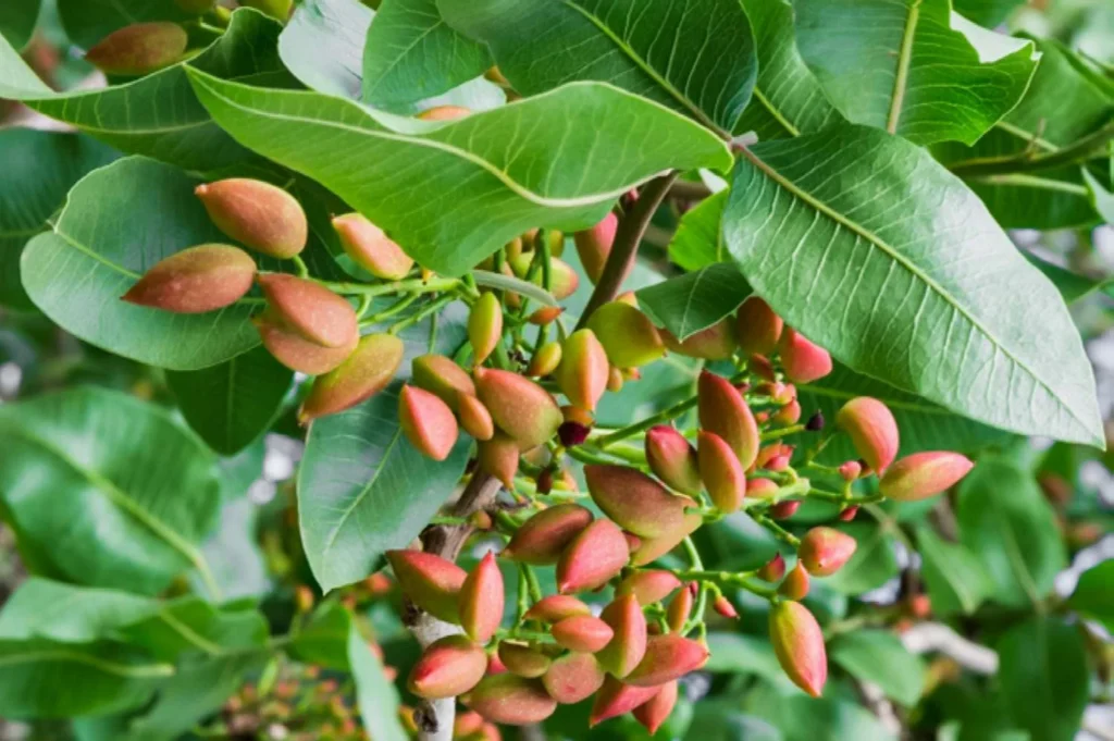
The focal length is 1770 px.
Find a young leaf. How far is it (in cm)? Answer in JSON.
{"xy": [470, 159], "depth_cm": 29.0}
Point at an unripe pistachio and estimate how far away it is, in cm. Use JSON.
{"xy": [195, 280], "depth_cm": 32.0}
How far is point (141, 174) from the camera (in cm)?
34.7
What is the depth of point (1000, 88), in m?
0.346
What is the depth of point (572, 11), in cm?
32.4
